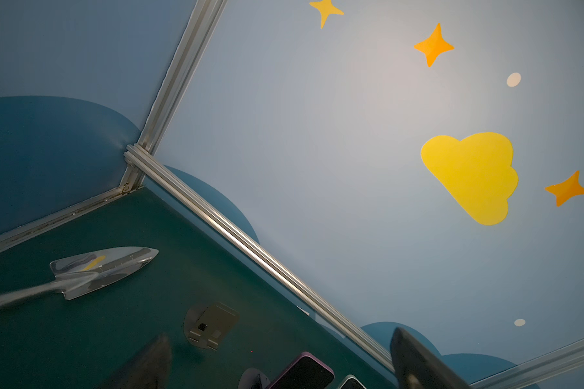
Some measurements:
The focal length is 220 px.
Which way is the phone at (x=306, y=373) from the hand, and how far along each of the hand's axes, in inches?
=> 1.8 inches right, 10.4 inches down, 5.4 inches forward
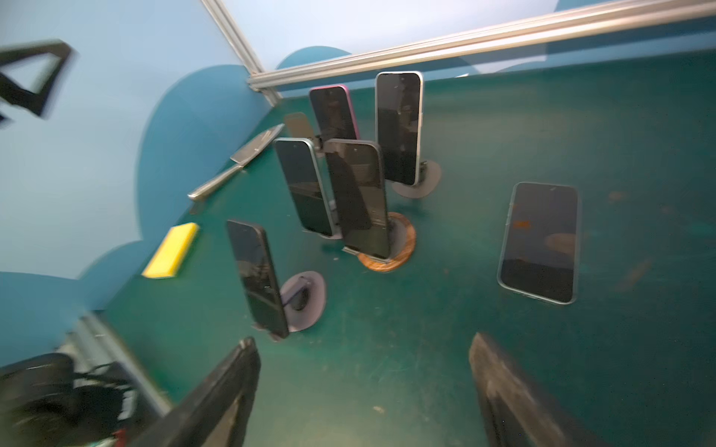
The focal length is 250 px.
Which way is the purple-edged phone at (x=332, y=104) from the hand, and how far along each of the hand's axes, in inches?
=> 1.5 inches left, 1.7 inches up, 13.5 inches forward
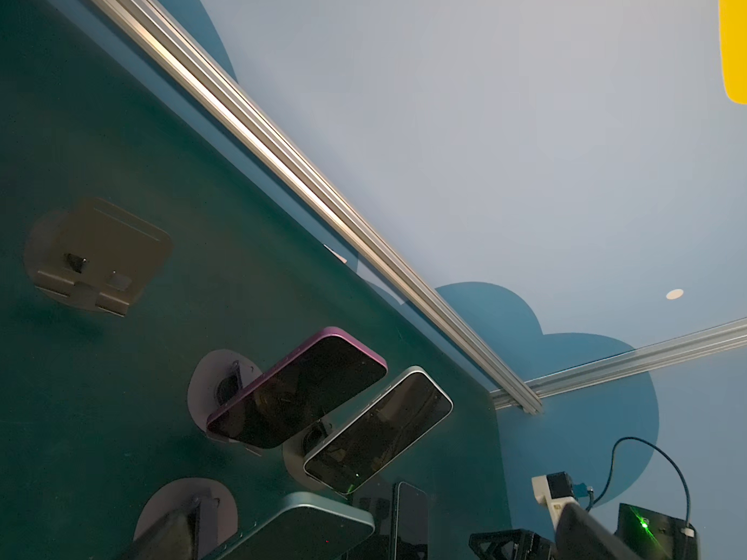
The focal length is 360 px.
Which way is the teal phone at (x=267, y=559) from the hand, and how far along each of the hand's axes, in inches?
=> 2.2 inches left, 4.5 inches down, 2.5 inches forward
